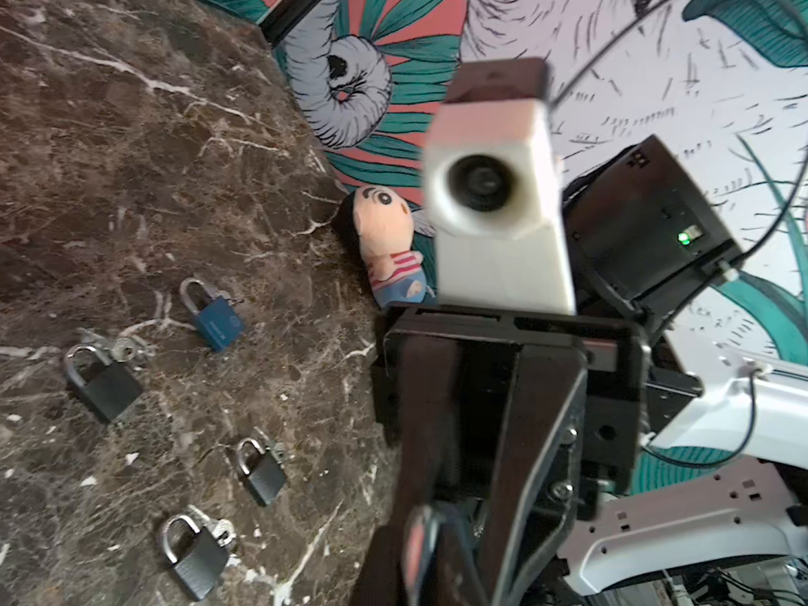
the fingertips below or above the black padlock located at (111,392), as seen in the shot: below
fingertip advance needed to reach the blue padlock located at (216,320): 0.29 meters
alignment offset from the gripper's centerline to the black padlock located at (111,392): left: 0.20 meters; down: 0.11 meters
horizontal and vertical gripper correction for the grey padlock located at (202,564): left: 0.14 meters; down: 0.21 meters
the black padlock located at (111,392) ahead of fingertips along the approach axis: 0.19 meters
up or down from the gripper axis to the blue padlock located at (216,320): down
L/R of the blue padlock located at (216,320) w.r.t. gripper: left
